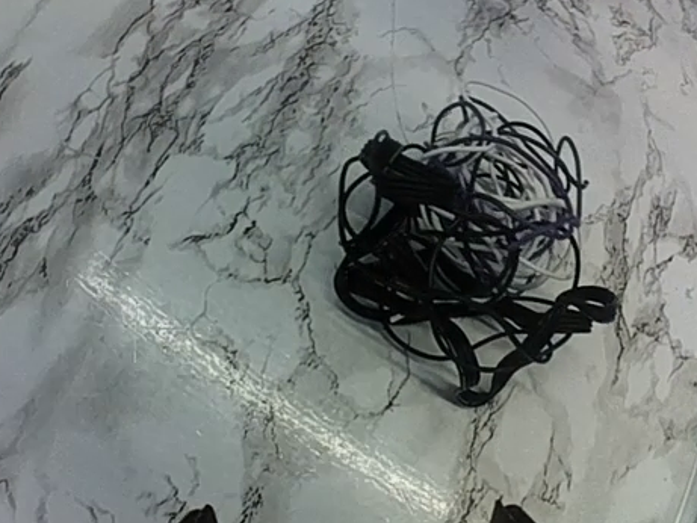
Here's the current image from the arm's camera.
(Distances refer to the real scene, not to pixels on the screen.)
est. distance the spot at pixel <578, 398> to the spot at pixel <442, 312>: 81 mm.
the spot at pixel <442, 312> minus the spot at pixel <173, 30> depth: -55 mm.
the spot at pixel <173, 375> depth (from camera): 172 mm.
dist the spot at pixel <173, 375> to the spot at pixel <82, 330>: 39 mm.
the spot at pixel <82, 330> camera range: 171 mm.
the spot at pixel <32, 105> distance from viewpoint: 199 mm.
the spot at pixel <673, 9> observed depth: 327 mm.
